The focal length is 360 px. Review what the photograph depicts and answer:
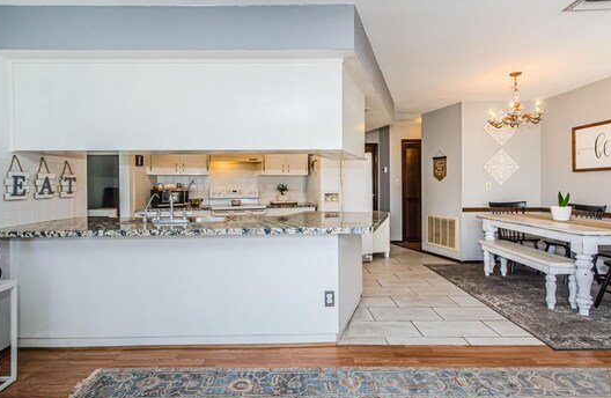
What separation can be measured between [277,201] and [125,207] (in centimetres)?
227

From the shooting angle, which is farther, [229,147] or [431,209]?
[431,209]

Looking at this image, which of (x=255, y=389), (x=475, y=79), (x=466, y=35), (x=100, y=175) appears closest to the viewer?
(x=255, y=389)

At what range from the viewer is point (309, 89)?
2.72 m

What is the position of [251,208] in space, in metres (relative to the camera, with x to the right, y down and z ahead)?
(-0.83, 0.15, 5.50)

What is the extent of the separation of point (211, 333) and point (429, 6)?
2878 mm

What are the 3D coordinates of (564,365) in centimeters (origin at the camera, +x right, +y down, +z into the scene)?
(171, 110, 244)

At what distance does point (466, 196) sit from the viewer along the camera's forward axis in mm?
5523

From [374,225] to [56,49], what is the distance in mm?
2598

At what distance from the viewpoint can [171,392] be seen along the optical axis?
210cm

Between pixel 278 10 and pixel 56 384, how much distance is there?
2841mm

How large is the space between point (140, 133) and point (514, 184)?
527 centimetres

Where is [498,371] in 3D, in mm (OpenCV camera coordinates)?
(1227, 1102, 2335)

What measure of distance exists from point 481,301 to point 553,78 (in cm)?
282

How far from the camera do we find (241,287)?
271 centimetres

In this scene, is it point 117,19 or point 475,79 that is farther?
point 475,79

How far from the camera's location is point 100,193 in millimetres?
5051

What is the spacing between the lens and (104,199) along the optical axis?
16.7 feet

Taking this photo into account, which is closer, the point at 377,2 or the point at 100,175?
the point at 377,2

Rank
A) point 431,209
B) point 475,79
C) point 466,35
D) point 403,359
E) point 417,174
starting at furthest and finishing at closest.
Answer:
point 417,174, point 431,209, point 475,79, point 466,35, point 403,359

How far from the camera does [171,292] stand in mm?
2681

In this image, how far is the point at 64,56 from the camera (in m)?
2.58

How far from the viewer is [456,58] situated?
142 inches
